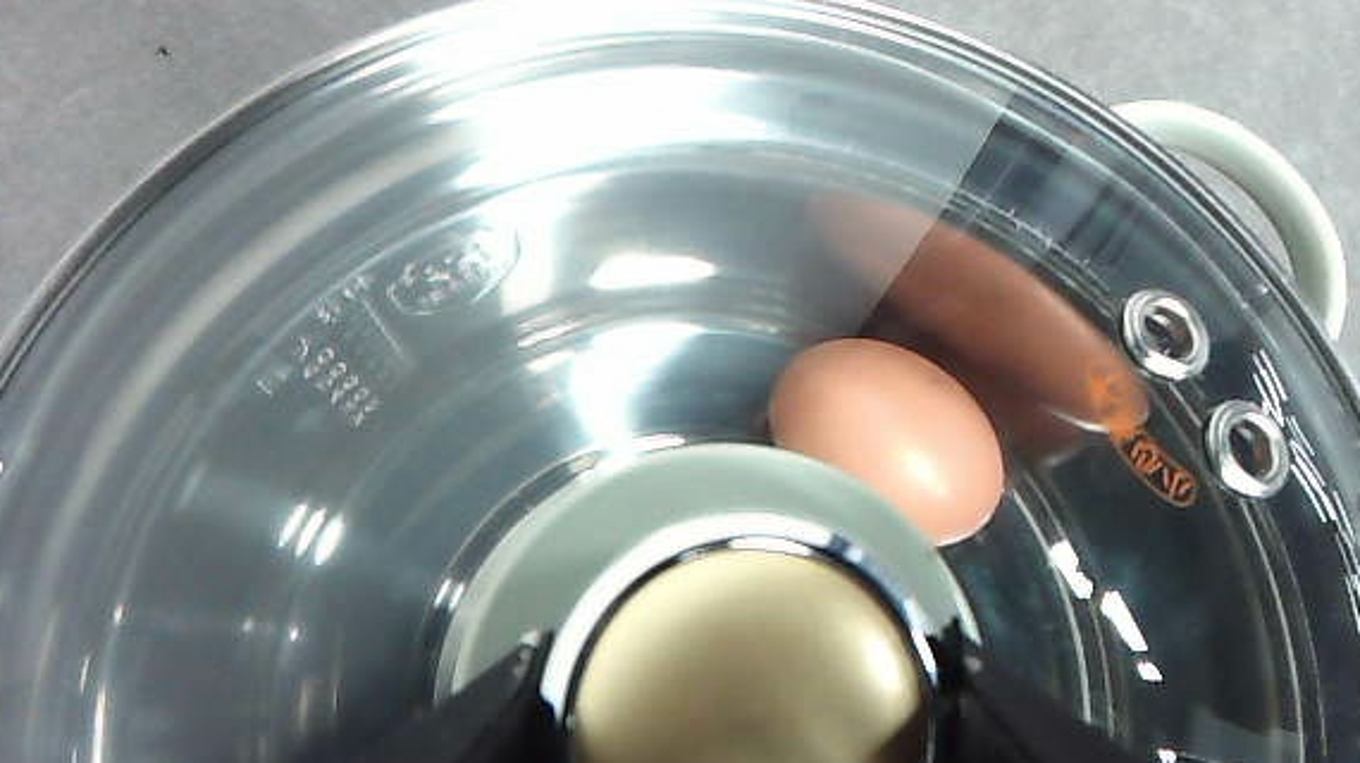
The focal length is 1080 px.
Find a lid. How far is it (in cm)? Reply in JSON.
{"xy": [337, 416], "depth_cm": 19.4}
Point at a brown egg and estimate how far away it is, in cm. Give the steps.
Pixel: (862, 404)
Opposite edges: (789, 362), (1000, 493)
Apparent size = √((1000 − 789)² + (493 − 362)²) = 248 px
Physical size ≈ 5.0 cm
Depth = focal length × physical size / apparent size = 1080 × 5.0 / 248 = 21.8 cm
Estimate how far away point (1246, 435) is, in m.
0.197
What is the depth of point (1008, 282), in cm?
20.8
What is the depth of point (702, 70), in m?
0.189
